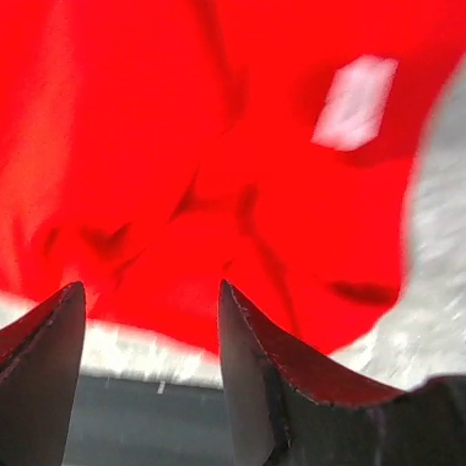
To get the white tag near x=351, y=115 over to the red cloth near x=16, y=118, would it have to go right or left in the image?
A) right
B) left
Answer: B)
Would the gripper's fingertips pass the white tag near x=351, y=115 on a forward move of 12cm?
A) No
B) Yes
Answer: B)
